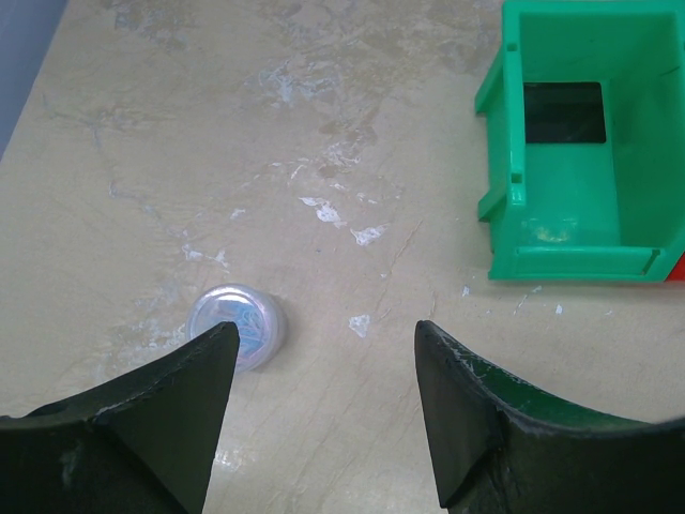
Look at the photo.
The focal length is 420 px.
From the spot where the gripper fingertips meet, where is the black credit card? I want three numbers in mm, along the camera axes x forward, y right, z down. (188, 185, -145)
